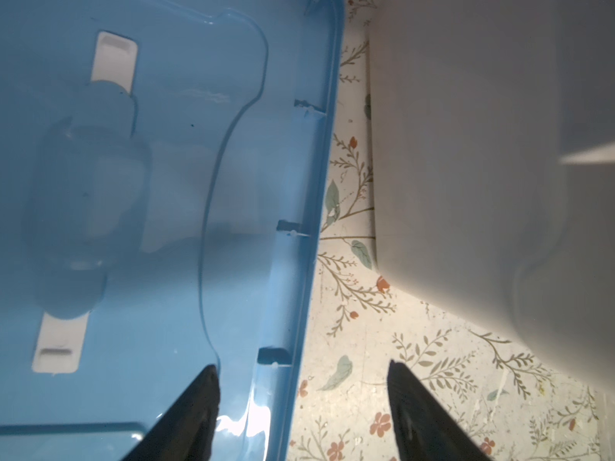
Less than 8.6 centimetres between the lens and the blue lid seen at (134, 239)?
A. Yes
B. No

B. No

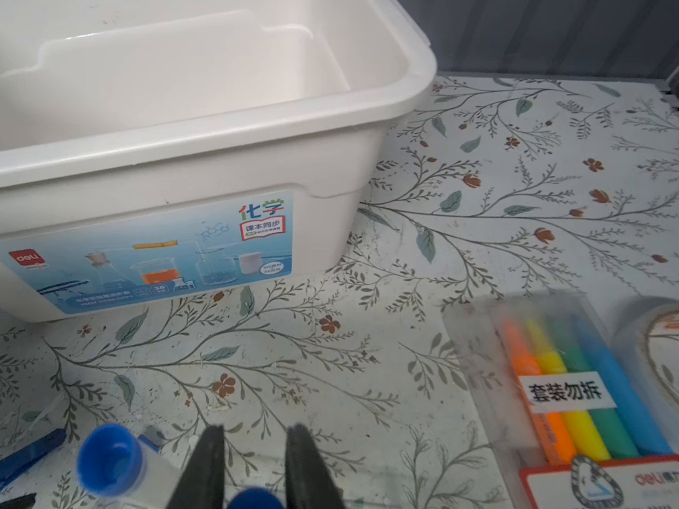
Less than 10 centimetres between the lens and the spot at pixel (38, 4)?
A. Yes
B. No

B. No

